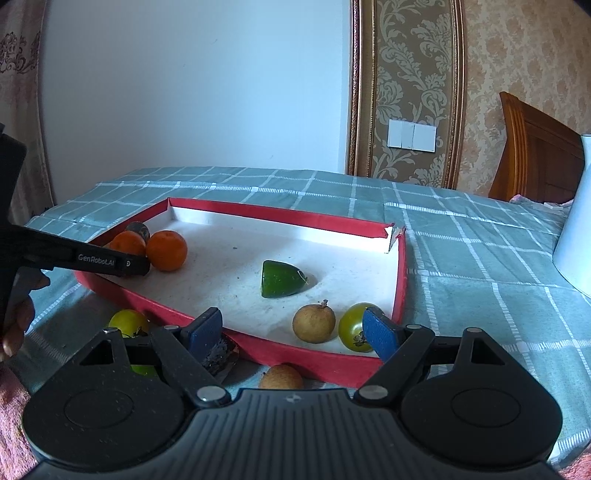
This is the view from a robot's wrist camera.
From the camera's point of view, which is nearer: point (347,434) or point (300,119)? point (347,434)
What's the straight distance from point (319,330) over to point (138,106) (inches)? 38.4in
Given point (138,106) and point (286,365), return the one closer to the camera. point (286,365)
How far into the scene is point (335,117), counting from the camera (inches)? 32.1in
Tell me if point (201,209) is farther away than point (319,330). yes
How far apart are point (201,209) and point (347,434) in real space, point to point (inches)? 13.9in
